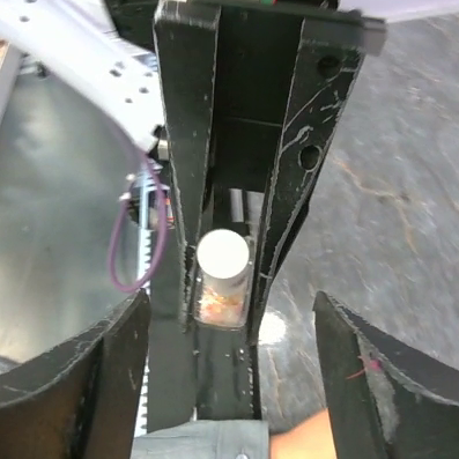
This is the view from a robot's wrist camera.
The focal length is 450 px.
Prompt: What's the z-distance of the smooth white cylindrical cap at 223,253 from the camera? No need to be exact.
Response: roughly 14cm

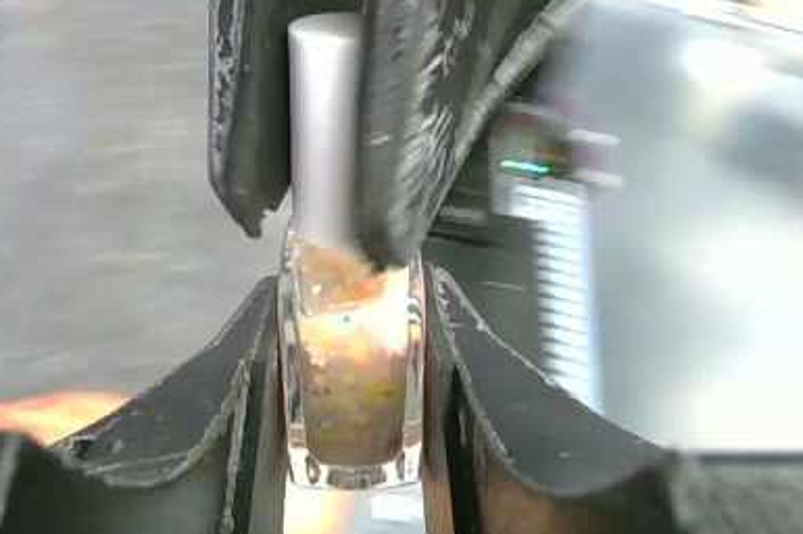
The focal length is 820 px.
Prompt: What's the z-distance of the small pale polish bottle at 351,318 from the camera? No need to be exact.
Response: roughly 11cm

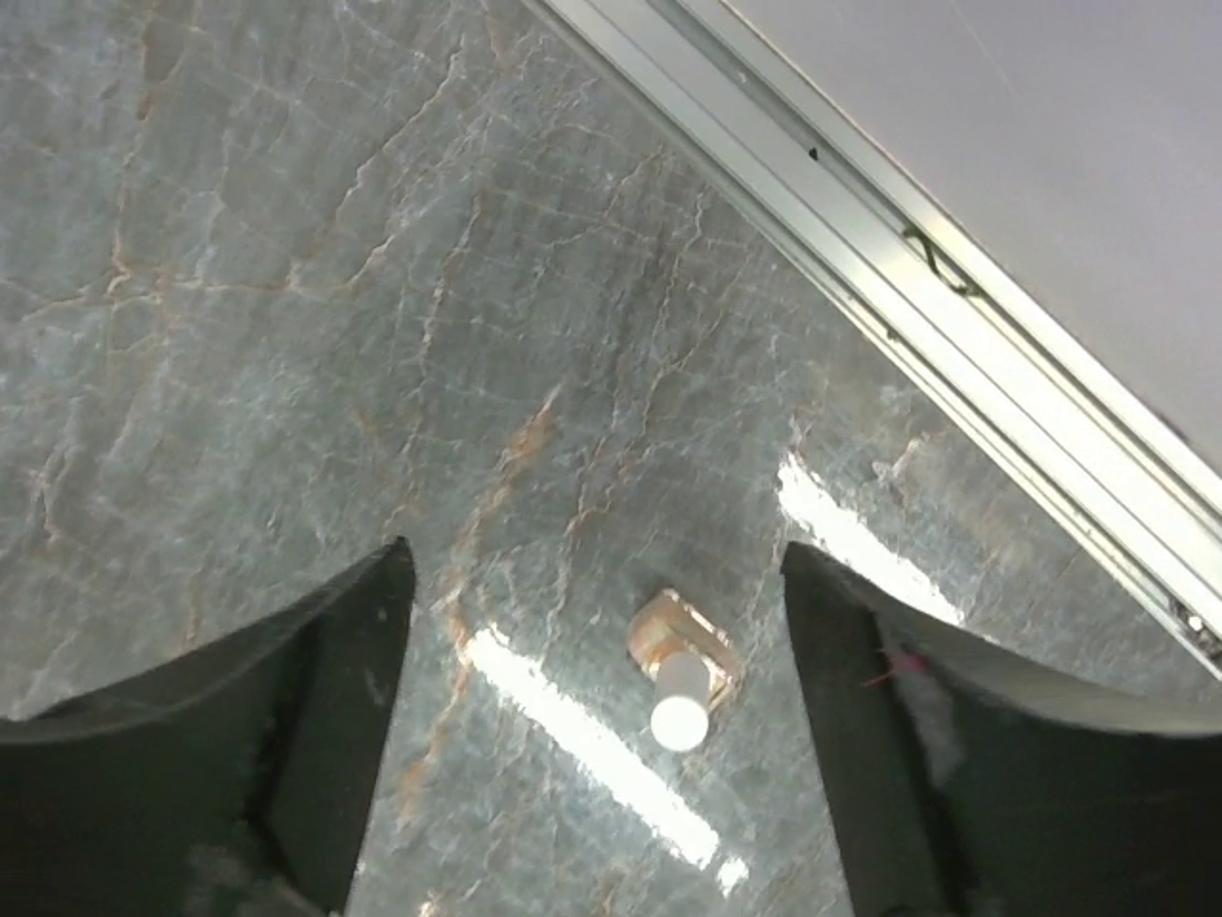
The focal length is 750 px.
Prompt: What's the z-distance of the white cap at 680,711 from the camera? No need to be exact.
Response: roughly 20cm

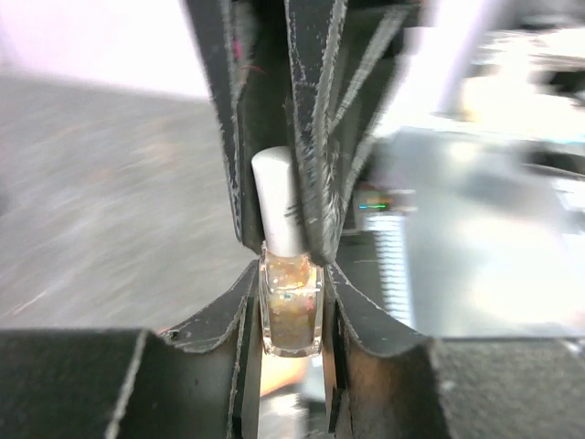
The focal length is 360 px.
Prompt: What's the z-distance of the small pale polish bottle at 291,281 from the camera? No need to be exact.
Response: roughly 11cm

